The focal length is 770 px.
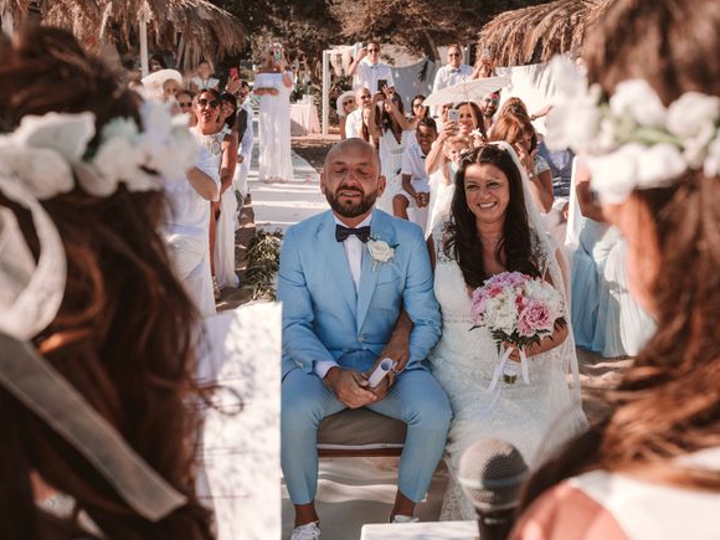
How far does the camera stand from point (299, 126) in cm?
2852

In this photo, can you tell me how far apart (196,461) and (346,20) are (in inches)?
1171

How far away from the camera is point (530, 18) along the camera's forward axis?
1246cm

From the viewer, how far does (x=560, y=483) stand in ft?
3.28

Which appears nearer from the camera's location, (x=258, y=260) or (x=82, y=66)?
(x=82, y=66)

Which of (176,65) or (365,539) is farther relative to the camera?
(176,65)

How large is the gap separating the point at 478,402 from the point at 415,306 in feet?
1.88

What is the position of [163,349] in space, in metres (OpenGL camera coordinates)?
(-0.28, -0.11, -1.10)

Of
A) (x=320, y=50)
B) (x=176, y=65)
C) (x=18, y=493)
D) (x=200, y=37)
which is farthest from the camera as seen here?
(x=320, y=50)

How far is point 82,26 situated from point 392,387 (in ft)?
23.7

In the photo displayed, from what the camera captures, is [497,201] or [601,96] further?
[497,201]

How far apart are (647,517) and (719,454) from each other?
13 centimetres

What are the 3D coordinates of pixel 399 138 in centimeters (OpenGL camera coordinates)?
(46, 155, -912)

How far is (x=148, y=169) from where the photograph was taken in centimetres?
107

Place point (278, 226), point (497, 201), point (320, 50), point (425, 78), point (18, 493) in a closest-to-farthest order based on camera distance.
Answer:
1. point (18, 493)
2. point (497, 201)
3. point (278, 226)
4. point (425, 78)
5. point (320, 50)

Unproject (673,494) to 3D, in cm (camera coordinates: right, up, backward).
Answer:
(37, -26, -91)

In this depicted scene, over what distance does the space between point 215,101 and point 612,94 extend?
19.3 ft

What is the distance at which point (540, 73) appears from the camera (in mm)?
12295

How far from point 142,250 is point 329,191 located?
10.1 feet

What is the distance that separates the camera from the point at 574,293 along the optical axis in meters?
6.02

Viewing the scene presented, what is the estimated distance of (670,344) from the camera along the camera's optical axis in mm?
1027

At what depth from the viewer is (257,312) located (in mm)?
2792

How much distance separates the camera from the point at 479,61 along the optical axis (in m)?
10.1
